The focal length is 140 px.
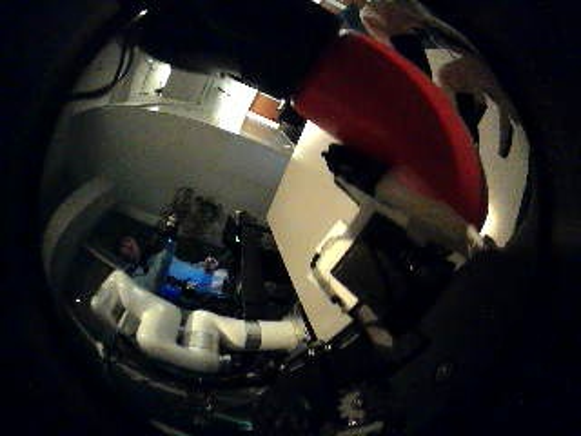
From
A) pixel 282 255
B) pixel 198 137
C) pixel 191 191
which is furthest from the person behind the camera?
pixel 191 191

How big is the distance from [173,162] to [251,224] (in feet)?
5.21

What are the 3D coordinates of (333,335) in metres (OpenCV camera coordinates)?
(0.086, 0.236, 0.206)

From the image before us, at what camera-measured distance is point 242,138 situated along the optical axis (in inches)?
61.45

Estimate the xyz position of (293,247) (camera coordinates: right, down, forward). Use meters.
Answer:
(0.014, 0.114, 0.465)

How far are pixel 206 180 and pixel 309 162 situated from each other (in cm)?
171.9

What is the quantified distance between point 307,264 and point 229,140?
178.0 centimetres

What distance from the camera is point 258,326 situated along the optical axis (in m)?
0.32

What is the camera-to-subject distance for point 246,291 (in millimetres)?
490

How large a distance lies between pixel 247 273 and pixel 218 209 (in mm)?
1692

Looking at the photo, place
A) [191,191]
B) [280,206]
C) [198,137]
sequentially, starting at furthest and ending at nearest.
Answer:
[191,191], [198,137], [280,206]

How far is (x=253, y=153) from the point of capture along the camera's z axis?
168.0 cm

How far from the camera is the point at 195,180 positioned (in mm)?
1685

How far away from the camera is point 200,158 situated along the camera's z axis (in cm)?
155.9

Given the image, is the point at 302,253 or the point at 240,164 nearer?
the point at 302,253

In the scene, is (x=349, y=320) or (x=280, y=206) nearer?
(x=349, y=320)

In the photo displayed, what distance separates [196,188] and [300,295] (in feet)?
6.70

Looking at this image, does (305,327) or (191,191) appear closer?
(305,327)

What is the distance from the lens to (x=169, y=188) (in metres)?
1.63

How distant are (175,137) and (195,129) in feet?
1.03

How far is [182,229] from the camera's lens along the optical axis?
1.99 meters

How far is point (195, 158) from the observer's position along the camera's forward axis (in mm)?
1539

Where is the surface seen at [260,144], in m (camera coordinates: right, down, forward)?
(-0.367, -0.905, 1.642)
